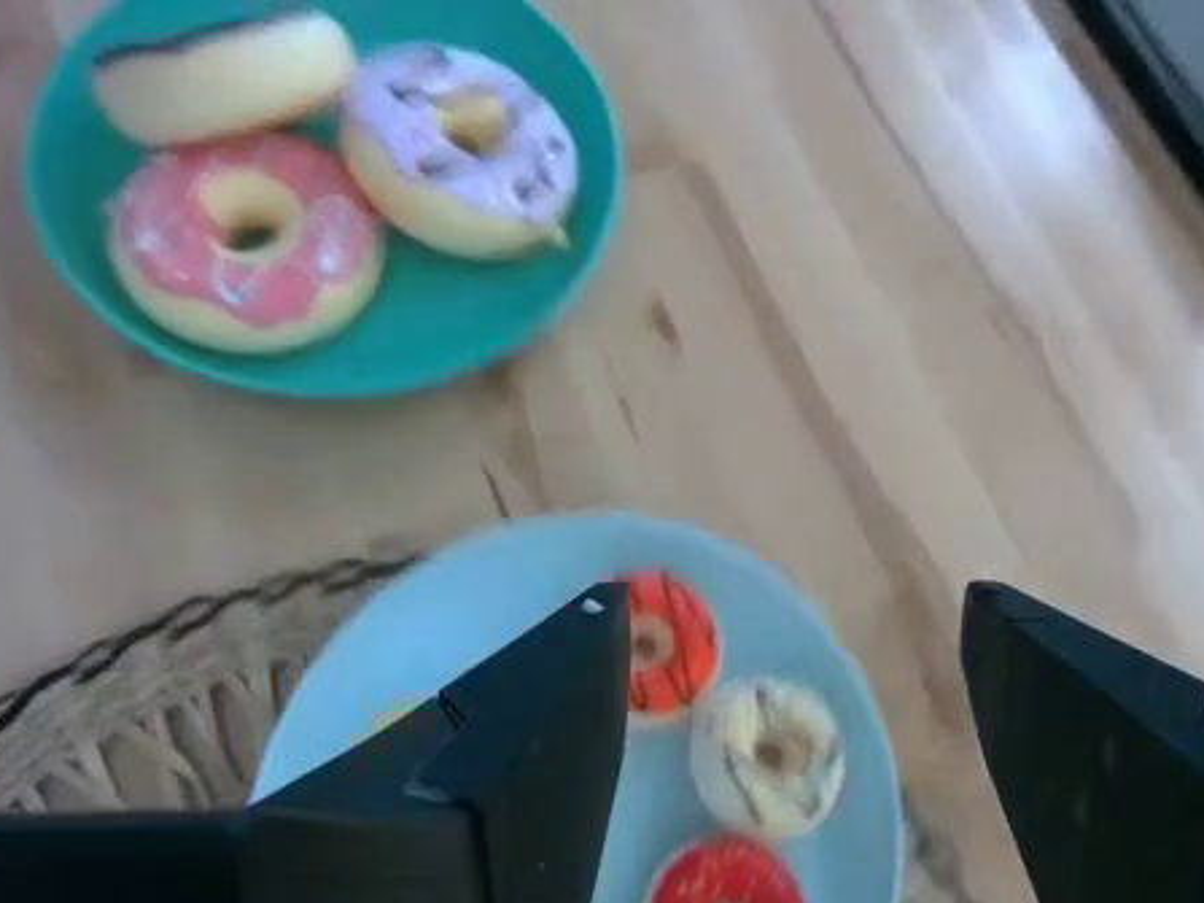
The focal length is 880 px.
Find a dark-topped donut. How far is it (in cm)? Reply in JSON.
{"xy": [219, 66], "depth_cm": 27.8}
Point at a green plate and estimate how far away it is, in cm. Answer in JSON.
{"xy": [416, 308], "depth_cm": 31.8}
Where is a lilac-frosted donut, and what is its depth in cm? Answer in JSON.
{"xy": [461, 141], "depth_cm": 31.0}
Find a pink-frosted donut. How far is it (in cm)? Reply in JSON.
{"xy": [246, 241], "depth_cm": 29.6}
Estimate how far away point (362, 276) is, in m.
0.30
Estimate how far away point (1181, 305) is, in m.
0.40
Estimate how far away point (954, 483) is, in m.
0.34
